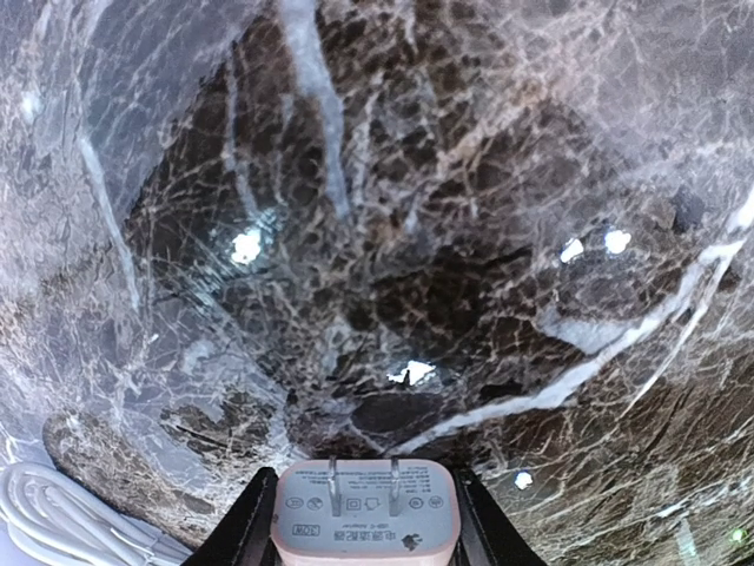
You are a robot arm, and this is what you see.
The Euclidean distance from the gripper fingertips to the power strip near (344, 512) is 18 millimetres.
